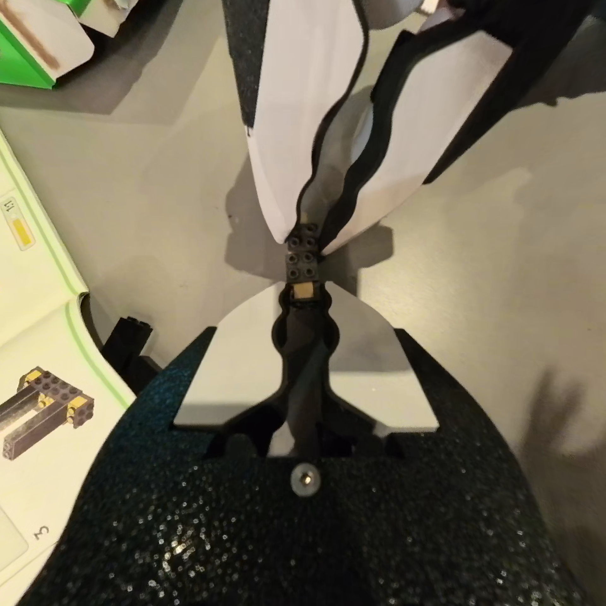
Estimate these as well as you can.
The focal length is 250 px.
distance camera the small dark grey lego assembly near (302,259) The camera is 13.0 cm from the small dark grey lego assembly near (302,259).
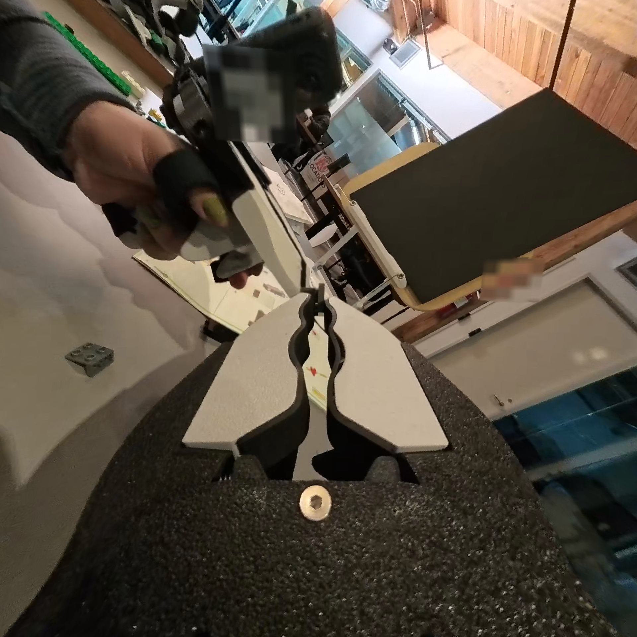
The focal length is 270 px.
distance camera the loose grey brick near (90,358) The camera is 15.7 cm from the loose grey brick near (90,358).
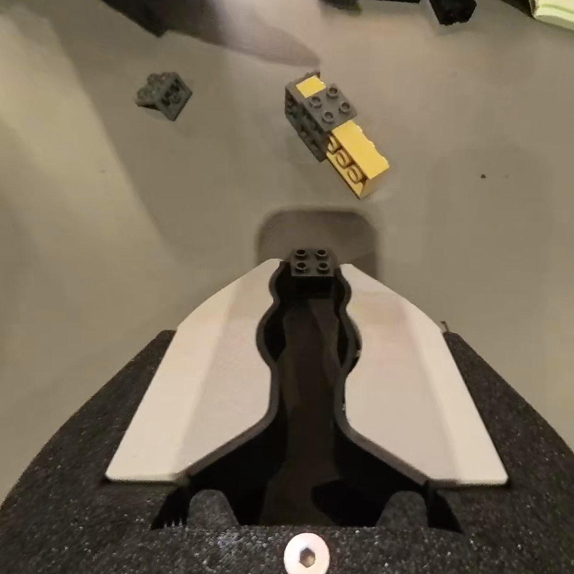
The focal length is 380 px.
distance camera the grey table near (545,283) The camera is 15.1 cm from the grey table near (545,283).
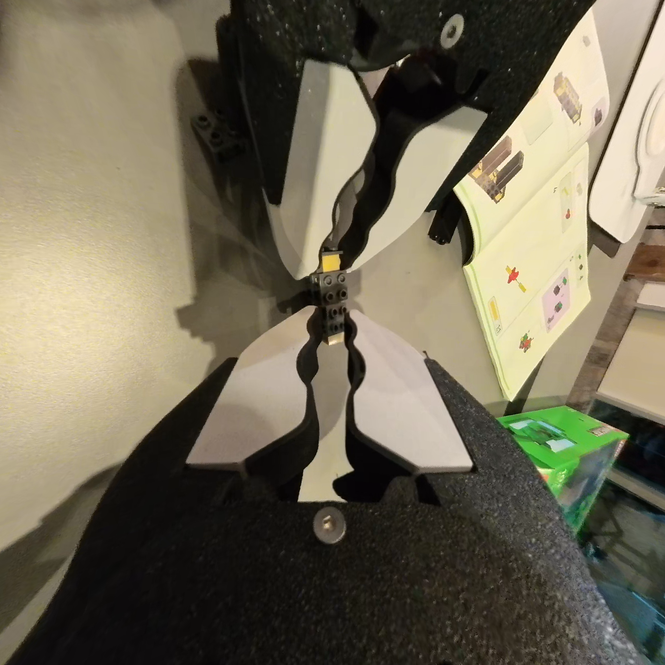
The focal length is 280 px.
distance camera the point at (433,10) The camera is 6.2 cm from the point at (433,10).
